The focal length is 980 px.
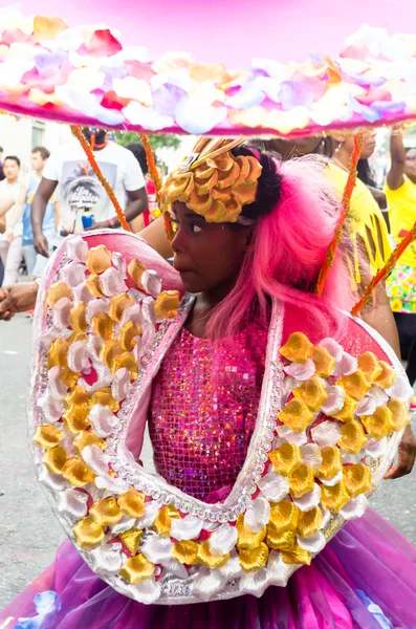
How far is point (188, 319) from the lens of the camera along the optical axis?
2.15 metres

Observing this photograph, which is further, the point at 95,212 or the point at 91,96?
the point at 95,212

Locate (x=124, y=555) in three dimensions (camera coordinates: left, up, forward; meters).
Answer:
(0.16, -0.46, 1.89)

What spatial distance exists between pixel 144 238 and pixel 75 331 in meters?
0.53

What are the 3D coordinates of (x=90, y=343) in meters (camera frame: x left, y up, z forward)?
(0.25, -0.06, 2.04)

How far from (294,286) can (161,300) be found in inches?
11.7

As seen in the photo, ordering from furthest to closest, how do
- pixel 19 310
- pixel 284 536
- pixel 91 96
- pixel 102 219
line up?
pixel 102 219 > pixel 19 310 > pixel 284 536 > pixel 91 96

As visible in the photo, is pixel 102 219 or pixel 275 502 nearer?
pixel 275 502

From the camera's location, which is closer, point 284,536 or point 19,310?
point 284,536

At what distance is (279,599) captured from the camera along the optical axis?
1999 millimetres

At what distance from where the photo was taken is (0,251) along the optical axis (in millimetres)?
9844

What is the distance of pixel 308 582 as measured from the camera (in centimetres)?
202

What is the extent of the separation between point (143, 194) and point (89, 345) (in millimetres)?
4036

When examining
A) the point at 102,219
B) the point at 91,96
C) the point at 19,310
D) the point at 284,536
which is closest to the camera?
the point at 91,96

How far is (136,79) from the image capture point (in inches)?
58.0

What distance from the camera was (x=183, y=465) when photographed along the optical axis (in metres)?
2.04

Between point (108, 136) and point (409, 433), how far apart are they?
14.3 feet

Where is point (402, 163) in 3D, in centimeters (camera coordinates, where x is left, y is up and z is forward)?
(-116, 90, 582)

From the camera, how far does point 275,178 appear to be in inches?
80.1

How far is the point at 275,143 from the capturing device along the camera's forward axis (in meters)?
2.49

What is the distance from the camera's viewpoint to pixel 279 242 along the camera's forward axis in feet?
6.56

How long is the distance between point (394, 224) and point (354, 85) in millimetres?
4535

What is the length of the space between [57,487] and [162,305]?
46 cm
